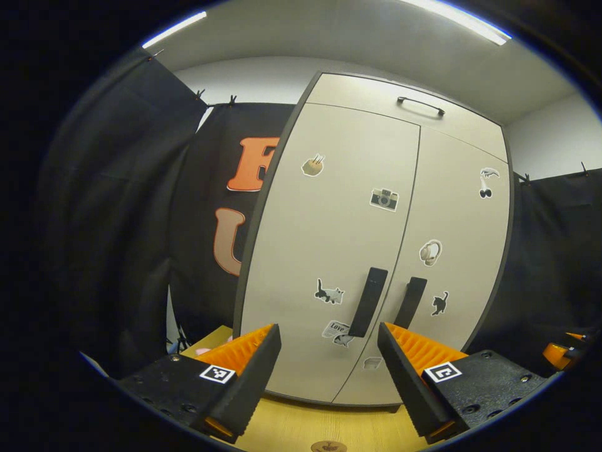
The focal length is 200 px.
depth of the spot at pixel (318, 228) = 32.5 centimetres
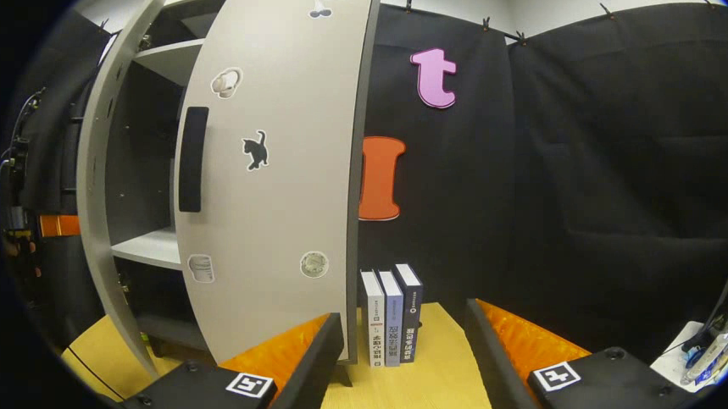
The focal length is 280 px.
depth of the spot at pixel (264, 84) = 36.0 centimetres
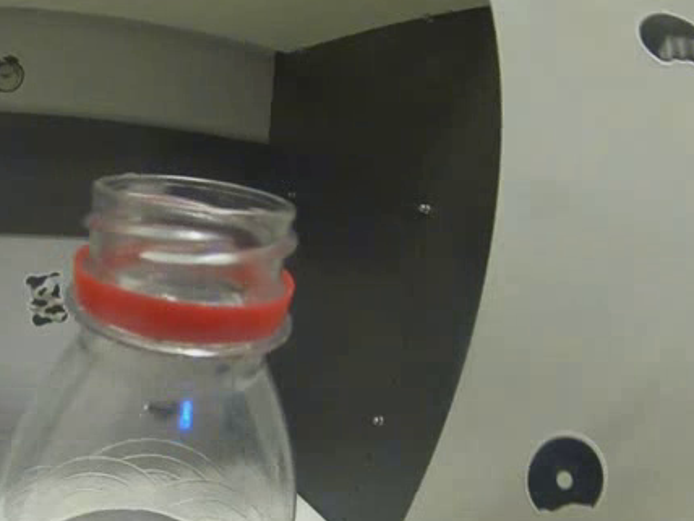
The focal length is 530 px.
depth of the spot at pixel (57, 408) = 7.3 centimetres
